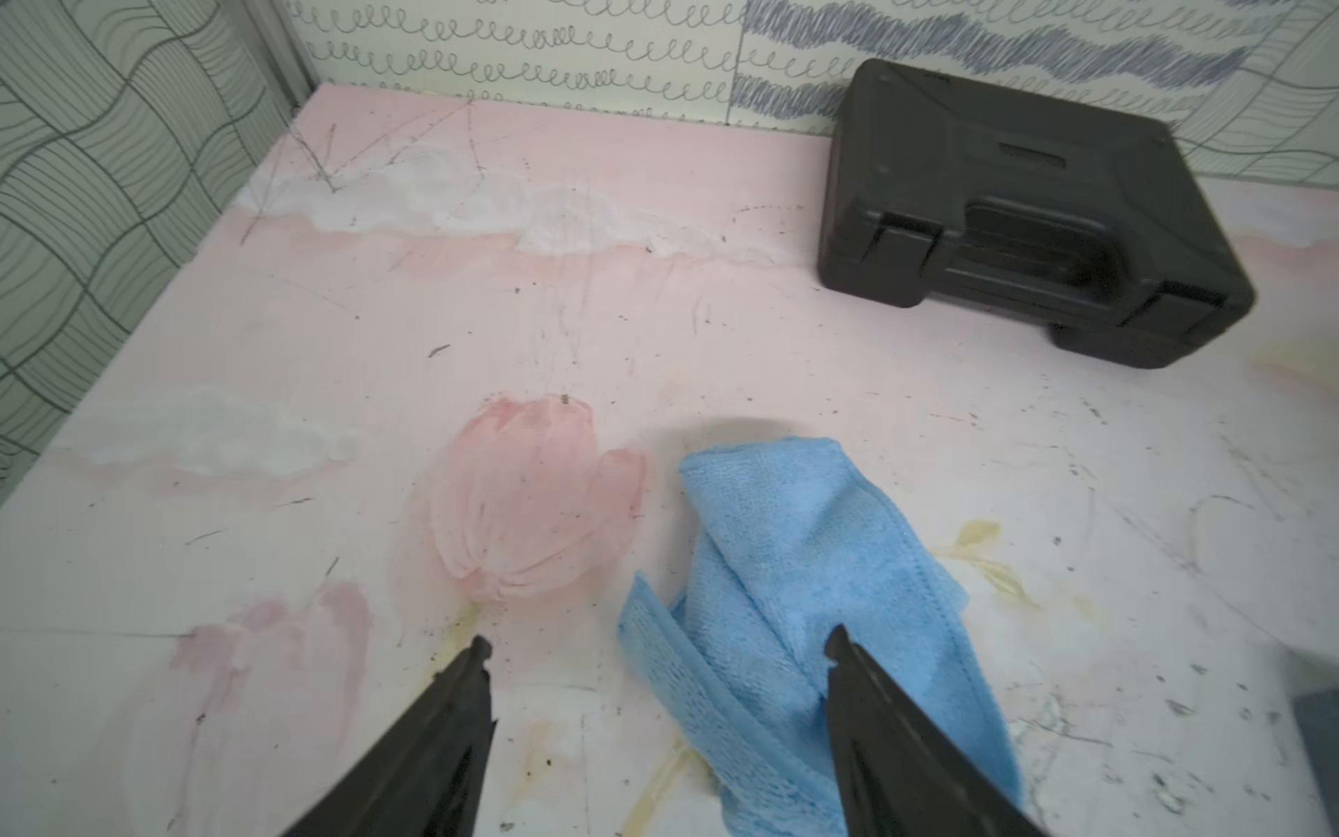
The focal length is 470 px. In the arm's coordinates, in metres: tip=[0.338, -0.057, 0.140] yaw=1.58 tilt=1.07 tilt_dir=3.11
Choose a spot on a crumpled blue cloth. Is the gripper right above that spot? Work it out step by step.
Crumpled blue cloth: at (797, 579)
Spot straight below the gripper: (640, 713)
Error right in the picture ≈ 0.060 m
Error up in the picture ≈ 0.040 m
Picture right, in the arm's axes = (cos(yaw), sin(yaw)) = (cos(1.58), sin(1.58)) = (-0.009, 1.000)
Picture up, in the arm's axes = (-sin(yaw), cos(yaw)) = (-1.000, -0.009)
Move = error right × picture right + error up × picture up = 0.060 × (-0.009, 1.000) + 0.040 × (-1.000, -0.009) = (-0.041, 0.060) m
Goal = tip + move = (0.338, -0.057) + (-0.041, 0.060) = (0.297, 0.003) m
Distance to move = √((-0.041)² + 0.060²) = 0.073 m
Lined up (within 0.02 m)? 0.073 ≥ 0.02, so no
